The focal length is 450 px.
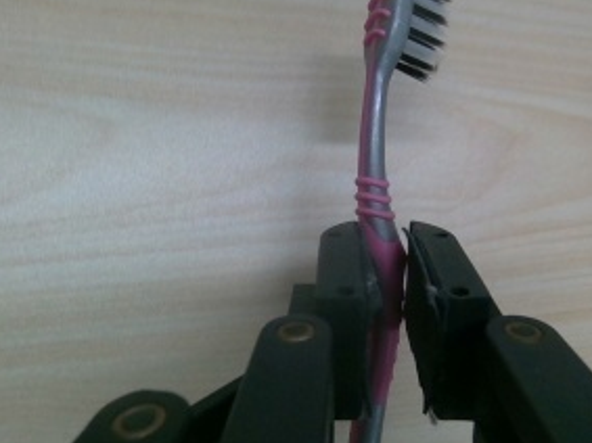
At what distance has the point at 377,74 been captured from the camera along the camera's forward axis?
0.096 metres

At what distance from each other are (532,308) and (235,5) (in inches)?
5.31

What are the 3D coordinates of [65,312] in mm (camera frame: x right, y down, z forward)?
(-60, 24, 123)

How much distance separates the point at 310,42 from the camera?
0.459 feet

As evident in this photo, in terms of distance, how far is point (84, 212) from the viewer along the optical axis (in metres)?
0.126

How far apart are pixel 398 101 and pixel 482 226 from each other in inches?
1.94

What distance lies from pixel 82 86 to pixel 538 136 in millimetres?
144

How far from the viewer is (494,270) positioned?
5.65 inches

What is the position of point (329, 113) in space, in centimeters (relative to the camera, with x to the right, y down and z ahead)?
(1.1, -3.3, 13.9)

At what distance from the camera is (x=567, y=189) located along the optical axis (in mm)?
150

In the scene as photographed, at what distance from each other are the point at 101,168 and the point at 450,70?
0.365 feet

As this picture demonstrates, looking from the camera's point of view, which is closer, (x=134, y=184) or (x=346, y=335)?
(x=346, y=335)

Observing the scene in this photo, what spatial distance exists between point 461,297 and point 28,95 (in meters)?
0.120

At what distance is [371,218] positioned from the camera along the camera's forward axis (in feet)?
0.319

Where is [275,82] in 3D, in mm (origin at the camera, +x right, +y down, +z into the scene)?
(-6, -42, 137)

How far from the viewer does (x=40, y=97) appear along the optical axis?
127 millimetres

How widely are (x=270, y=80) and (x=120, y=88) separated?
42mm

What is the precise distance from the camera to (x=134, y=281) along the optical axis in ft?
0.415

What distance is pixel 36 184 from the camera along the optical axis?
125mm

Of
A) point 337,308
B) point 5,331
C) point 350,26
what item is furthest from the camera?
point 350,26

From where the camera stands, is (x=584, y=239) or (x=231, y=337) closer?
(x=231, y=337)

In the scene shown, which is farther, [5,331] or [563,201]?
[563,201]

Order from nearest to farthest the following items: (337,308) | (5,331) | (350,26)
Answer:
1. (337,308)
2. (5,331)
3. (350,26)
